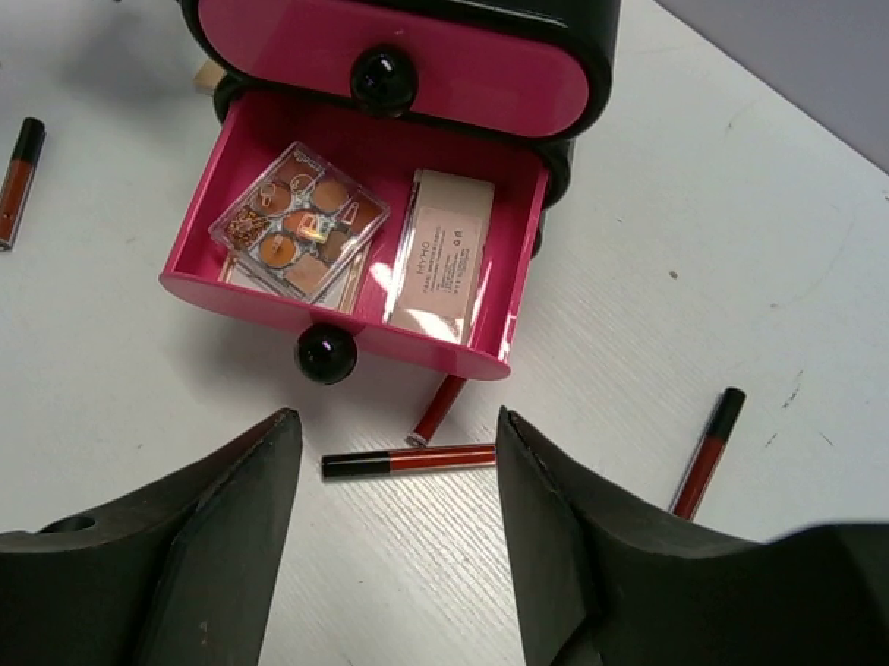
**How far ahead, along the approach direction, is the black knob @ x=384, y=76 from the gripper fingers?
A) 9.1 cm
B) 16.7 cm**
B)

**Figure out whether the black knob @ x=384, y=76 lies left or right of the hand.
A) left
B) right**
A)

